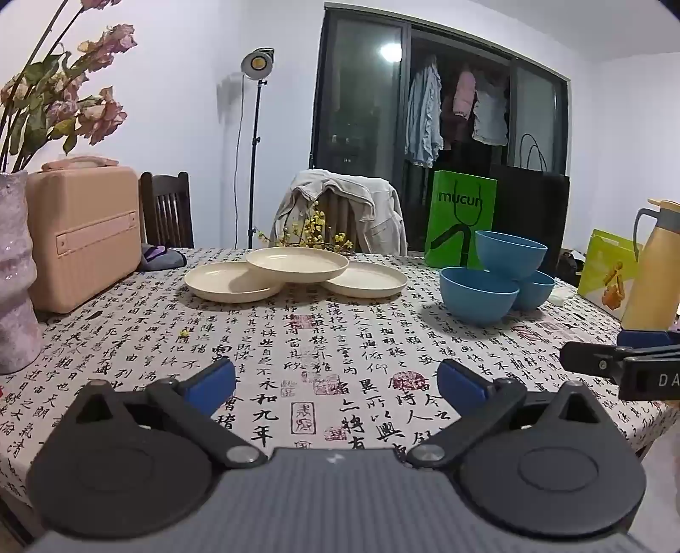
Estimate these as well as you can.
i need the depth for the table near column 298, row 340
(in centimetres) Roughly 42.8 cm.
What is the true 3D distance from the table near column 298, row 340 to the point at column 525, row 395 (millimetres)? Roughly 364 mm.
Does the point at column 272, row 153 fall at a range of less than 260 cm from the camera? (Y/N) Y.
